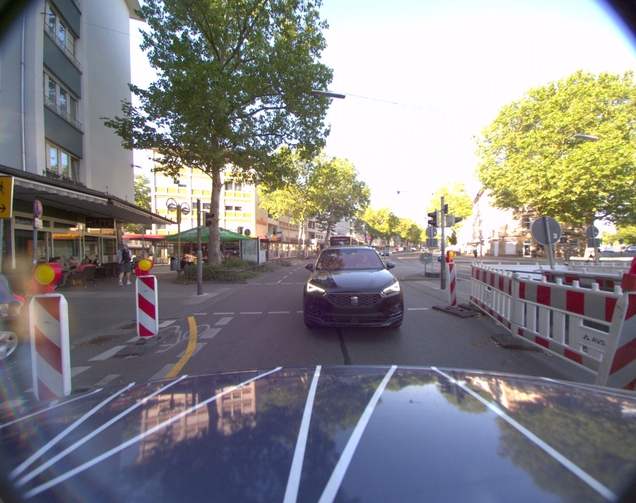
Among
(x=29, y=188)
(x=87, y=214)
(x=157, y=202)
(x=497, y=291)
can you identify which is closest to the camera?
(x=497, y=291)

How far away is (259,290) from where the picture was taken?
9.36 m

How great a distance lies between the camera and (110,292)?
29.2 feet

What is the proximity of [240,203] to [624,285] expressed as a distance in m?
33.3

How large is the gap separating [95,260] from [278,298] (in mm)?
15929

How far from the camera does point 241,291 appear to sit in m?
9.22

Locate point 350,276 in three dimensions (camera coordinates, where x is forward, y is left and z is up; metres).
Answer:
(4.70, -0.66, -0.48)

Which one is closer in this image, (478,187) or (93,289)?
(93,289)

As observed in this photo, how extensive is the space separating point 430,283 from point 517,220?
141ft

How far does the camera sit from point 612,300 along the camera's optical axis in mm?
3199

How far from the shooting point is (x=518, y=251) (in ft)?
131

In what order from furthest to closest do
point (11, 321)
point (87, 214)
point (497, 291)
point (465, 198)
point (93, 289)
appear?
1. point (465, 198)
2. point (87, 214)
3. point (93, 289)
4. point (497, 291)
5. point (11, 321)

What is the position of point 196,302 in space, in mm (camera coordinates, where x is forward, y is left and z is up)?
(7382, 4065, -1595)

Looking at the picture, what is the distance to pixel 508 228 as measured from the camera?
134 feet

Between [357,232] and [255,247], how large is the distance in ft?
202

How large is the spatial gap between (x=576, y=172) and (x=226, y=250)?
39.2 metres

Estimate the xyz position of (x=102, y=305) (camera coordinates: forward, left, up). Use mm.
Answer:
(6976, 6778, -1604)

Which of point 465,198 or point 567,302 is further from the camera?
point 465,198

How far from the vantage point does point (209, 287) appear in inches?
397

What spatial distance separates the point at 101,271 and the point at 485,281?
16849mm

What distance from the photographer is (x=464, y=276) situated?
5109 mm

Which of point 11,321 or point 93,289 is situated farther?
point 93,289

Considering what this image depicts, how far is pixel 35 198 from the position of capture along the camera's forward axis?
7749 millimetres
